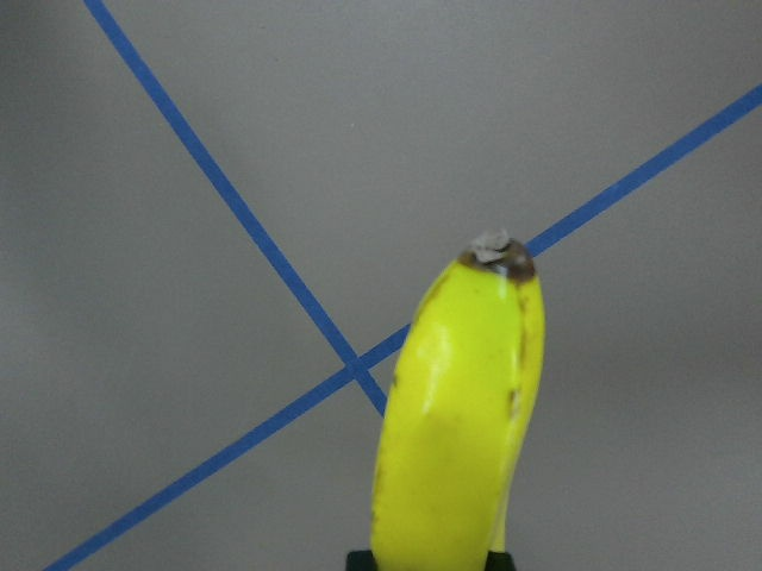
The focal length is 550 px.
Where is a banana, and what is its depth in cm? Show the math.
Pixel: (469, 365)
Opposite edges: (391, 390), (528, 419)
Apparent size = √((528 − 391)² + (419 − 390)²) = 140 px
Real size ≈ 3.2 cm
Distance from the camera = focal length × real size ÷ apparent size = 550 × 3.2 ÷ 140 = 12.6 cm
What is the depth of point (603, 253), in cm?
33.3
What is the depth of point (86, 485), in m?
0.377
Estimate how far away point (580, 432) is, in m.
0.344
